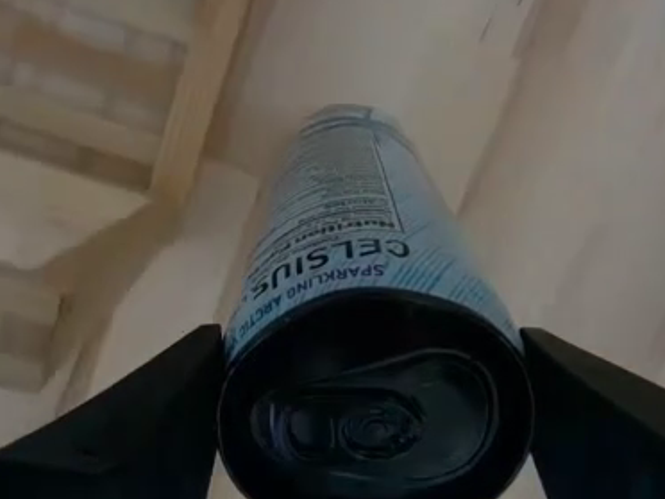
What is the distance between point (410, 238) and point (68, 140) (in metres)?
0.195

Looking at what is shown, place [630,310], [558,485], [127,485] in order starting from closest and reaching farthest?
[127,485] → [558,485] → [630,310]

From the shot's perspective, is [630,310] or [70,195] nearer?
[70,195]

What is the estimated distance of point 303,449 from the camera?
101 millimetres

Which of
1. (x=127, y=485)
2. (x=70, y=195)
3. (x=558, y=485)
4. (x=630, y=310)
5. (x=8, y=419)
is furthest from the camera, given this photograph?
(x=630, y=310)

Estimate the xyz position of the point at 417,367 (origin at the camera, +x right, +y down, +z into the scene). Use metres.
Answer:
(0.014, 0.020, 0.097)

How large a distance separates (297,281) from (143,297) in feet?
0.607

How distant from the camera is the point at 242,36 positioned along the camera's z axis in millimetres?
252

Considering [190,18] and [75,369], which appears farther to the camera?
[75,369]

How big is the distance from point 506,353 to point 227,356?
0.047 metres

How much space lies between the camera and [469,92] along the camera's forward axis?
0.269 meters

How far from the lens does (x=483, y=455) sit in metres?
0.100

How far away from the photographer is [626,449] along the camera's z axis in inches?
2.88

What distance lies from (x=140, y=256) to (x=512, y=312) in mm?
182

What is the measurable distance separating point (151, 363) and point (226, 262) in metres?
0.185

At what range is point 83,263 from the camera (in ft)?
0.854

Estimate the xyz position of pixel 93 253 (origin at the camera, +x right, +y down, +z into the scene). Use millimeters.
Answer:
(-108, 2, 260)

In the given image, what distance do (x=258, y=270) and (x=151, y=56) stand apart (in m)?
0.171

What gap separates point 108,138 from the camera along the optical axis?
25.0 centimetres

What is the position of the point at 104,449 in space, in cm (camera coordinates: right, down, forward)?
(-2.4, 2.1, 6.0)

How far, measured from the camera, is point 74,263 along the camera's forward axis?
260 millimetres

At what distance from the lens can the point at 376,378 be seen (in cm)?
9.8
